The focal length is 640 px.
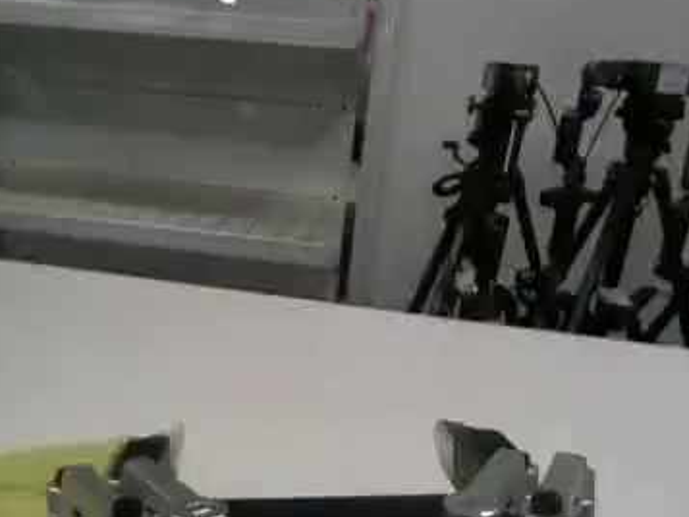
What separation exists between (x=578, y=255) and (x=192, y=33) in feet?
2.68

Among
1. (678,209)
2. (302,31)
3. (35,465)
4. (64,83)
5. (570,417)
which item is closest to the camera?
(35,465)

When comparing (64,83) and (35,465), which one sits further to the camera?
(64,83)

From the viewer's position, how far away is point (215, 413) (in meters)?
0.44

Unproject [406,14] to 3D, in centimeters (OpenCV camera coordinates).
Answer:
(13.6, -54.8, 149.9)

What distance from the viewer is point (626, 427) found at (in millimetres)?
486

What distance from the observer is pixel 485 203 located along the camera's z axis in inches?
44.00

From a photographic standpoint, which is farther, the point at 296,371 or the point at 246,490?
the point at 296,371

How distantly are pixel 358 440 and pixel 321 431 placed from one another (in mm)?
27

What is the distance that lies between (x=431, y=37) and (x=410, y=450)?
1.27 m

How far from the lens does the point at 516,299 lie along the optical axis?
1.24 meters

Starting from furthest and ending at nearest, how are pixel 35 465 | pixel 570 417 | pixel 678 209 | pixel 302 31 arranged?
pixel 678 209, pixel 302 31, pixel 570 417, pixel 35 465

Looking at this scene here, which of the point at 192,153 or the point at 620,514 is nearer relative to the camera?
the point at 620,514

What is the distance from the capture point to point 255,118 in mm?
1446

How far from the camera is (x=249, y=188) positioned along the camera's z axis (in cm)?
148.7

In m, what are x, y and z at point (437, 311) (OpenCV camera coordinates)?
(0.169, 0.100, 1.193)

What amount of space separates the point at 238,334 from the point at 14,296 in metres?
0.24

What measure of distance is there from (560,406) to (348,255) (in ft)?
1.80

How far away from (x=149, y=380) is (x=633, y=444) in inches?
14.10

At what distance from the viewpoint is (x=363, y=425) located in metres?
0.45

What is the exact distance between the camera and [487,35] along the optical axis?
1518 millimetres

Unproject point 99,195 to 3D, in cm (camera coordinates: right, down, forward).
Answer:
(-51.6, -13.1, 132.3)

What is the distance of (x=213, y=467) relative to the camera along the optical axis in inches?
14.84
